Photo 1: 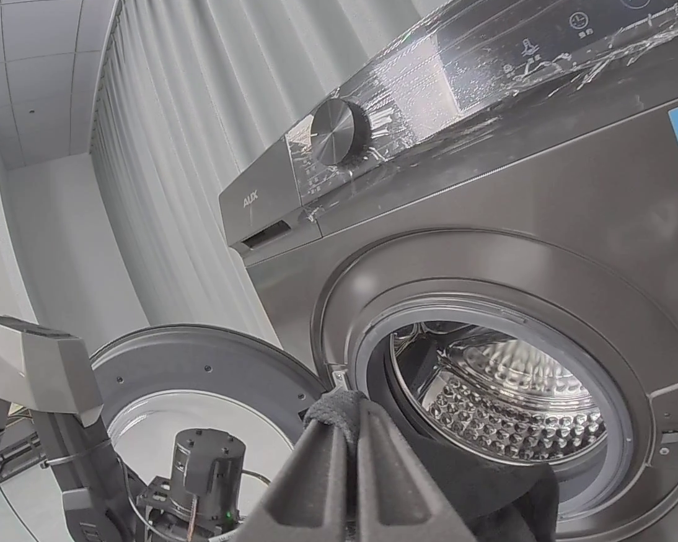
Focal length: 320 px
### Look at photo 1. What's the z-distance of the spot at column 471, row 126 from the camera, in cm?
19.5

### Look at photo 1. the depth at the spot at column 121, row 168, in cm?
259.7

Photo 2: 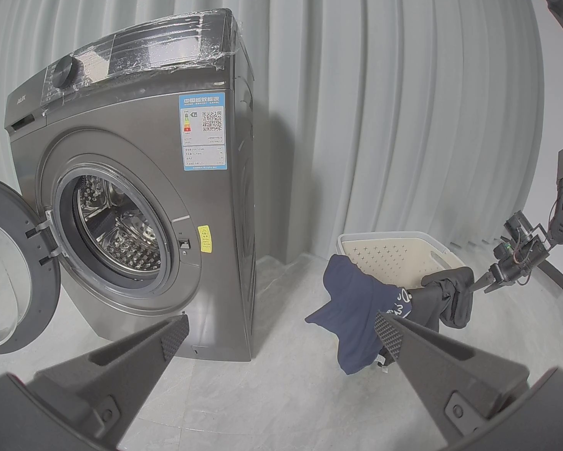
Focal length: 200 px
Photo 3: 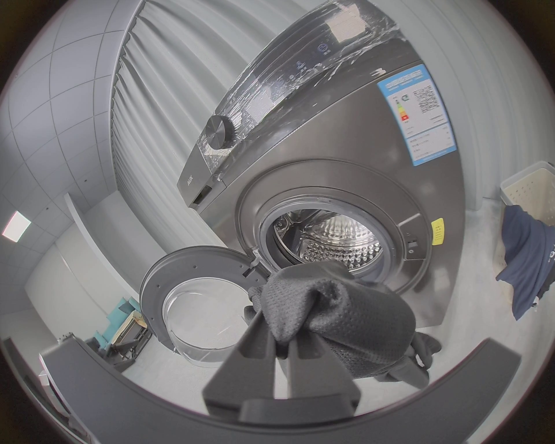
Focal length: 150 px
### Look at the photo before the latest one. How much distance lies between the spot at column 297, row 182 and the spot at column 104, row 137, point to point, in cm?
70.6

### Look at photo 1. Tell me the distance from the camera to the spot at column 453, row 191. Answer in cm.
22.9

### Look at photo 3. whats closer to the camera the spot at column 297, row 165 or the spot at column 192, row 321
spot at column 297, row 165

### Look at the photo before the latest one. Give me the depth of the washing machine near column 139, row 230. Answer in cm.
62.9

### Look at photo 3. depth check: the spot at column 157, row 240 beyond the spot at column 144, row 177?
Yes

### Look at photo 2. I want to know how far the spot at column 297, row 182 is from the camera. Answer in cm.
84.7

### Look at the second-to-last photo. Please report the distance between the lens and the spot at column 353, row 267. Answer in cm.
47.8

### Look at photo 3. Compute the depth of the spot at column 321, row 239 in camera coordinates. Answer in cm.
65.0

